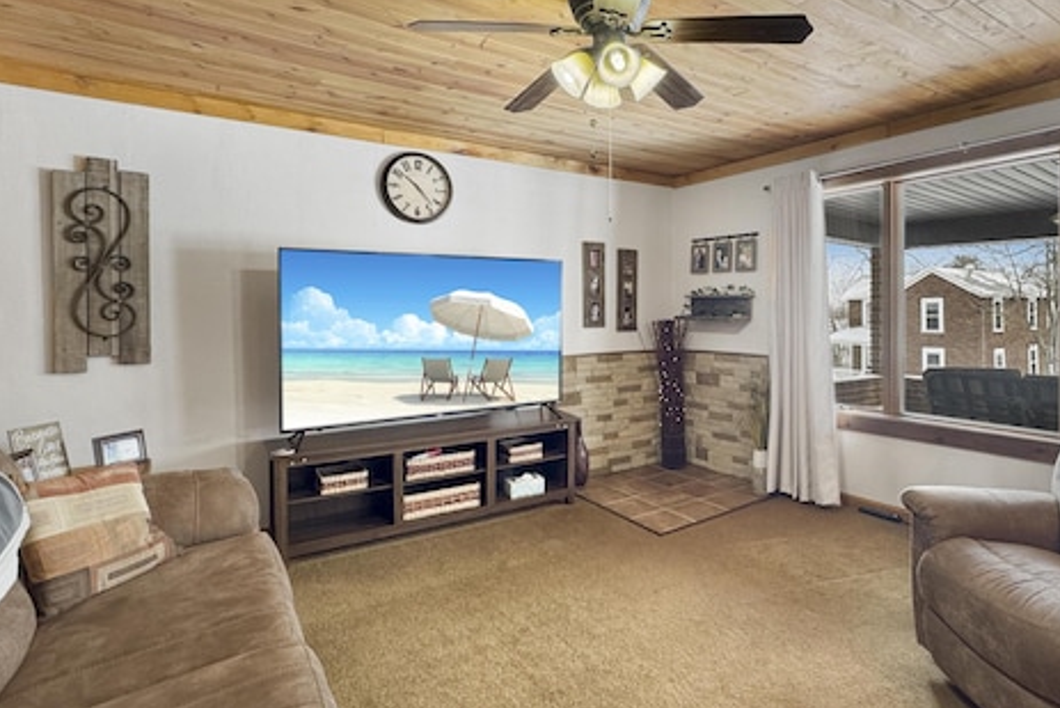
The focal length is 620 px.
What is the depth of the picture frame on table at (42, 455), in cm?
273.0
